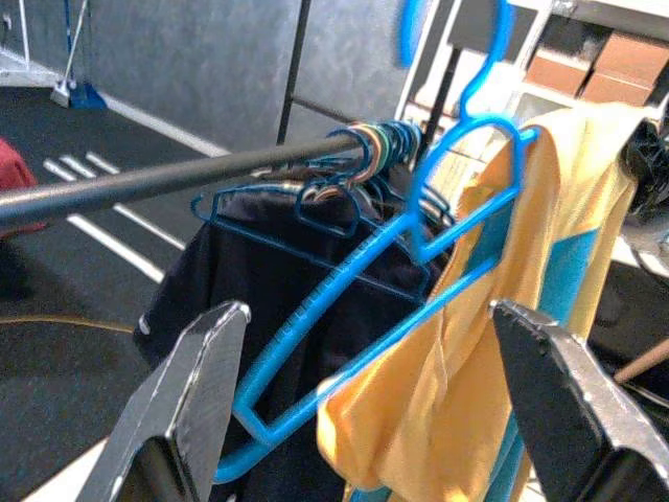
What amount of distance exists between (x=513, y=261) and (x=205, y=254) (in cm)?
43.3

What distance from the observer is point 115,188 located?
0.206 metres

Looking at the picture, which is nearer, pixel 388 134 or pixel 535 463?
pixel 535 463

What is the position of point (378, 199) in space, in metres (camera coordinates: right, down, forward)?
(0.058, -0.067, 0.560)

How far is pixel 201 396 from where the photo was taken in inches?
3.05

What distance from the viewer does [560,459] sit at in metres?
0.076

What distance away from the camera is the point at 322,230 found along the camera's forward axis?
0.513 m

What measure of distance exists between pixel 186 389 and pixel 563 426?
0.223 feet

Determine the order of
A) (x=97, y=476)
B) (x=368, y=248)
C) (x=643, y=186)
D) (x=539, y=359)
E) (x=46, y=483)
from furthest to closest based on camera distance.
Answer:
1. (x=46, y=483)
2. (x=643, y=186)
3. (x=368, y=248)
4. (x=539, y=359)
5. (x=97, y=476)

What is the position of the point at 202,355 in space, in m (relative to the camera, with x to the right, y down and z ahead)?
(-0.025, 0.020, 0.081)

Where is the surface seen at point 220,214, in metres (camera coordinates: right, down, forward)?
(-0.149, -0.045, 0.548)

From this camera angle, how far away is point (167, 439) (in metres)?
0.065

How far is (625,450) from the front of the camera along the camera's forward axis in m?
0.063

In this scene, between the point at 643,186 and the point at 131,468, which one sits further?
the point at 643,186

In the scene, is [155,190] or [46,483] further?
[46,483]

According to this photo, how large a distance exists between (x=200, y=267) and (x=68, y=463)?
655mm

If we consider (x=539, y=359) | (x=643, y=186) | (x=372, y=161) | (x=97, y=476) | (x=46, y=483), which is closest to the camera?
(x=97, y=476)

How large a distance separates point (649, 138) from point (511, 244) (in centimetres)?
14.1

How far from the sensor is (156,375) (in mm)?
78

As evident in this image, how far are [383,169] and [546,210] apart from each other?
1.293ft

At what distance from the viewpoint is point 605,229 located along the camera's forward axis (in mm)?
287

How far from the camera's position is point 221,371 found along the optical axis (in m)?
0.089

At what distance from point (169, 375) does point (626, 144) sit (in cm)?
31.3
